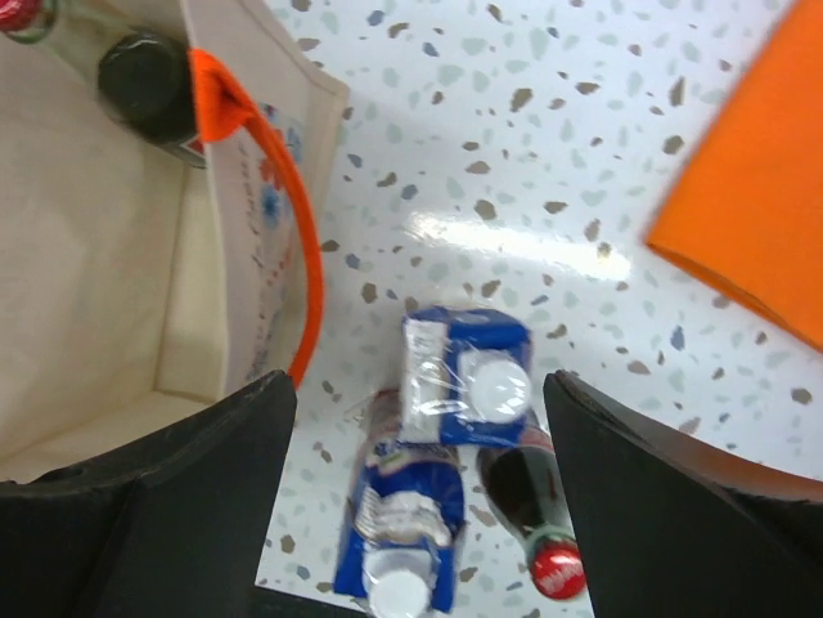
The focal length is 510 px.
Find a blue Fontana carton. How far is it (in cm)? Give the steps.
Position in the image: (467, 357)
Endpoints: (403, 375), (529, 378)
Size in pixels = √((529 - 403)² + (378 - 375)²) = 126 px
Actual size ≈ 5.8 cm
Distance from the camera = focal length · actual size / size in pixels = 510 · 5.8 / 126 = 23.5 cm
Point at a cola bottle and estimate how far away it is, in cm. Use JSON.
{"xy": [521, 477], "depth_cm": 30.2}
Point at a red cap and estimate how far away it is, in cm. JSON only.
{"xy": [558, 576], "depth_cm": 22.8}
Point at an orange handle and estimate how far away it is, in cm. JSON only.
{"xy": [224, 106], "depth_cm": 22.0}
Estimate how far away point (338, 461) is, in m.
0.485
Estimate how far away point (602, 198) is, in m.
0.453
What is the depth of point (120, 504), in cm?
6.3
